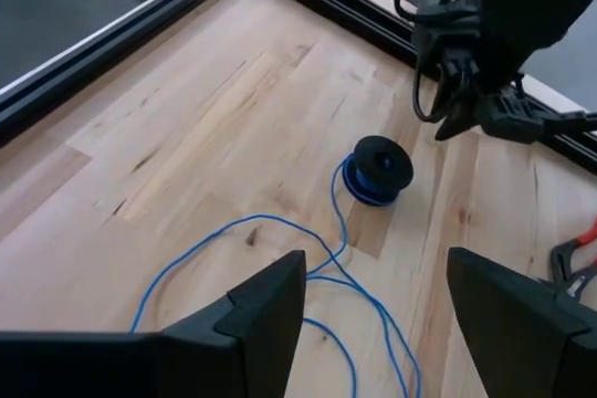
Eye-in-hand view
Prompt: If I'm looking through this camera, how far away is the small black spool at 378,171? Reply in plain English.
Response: Judging by eye, the small black spool at 378,171 is 35.6 cm from the camera.

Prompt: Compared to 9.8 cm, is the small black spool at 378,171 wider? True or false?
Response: False.

